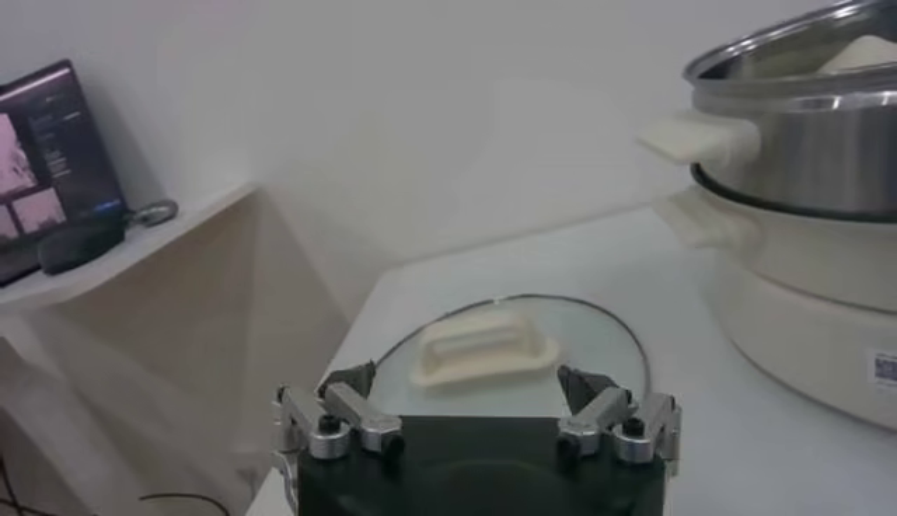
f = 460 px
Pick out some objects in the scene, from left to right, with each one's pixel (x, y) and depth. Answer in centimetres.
1. glass pot lid: [590, 338], 45.2 cm
2. stainless steel steamer pot: [764, 128], 24.9 cm
3. glass pot lid: [785, 58], 38.1 cm
4. white electric cooker: [786, 138], 24.0 cm

